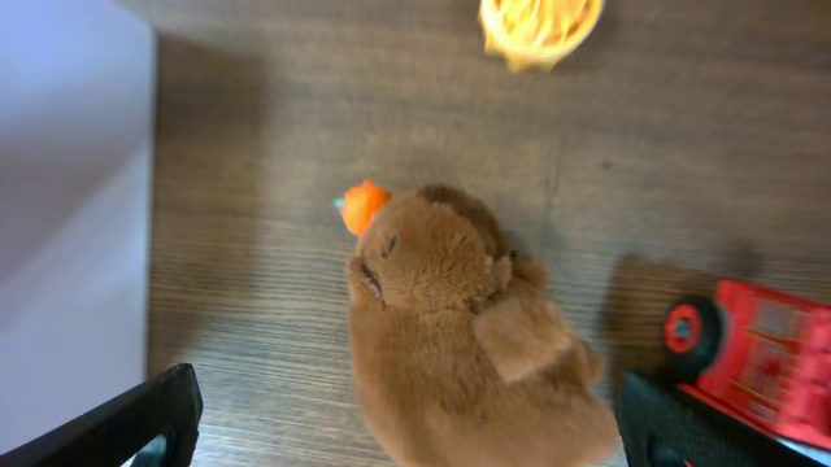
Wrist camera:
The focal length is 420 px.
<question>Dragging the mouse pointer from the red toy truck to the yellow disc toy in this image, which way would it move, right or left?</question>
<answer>left</answer>
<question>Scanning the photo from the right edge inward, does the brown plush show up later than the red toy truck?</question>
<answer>yes</answer>
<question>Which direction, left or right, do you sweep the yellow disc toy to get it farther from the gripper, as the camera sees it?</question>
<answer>right</answer>
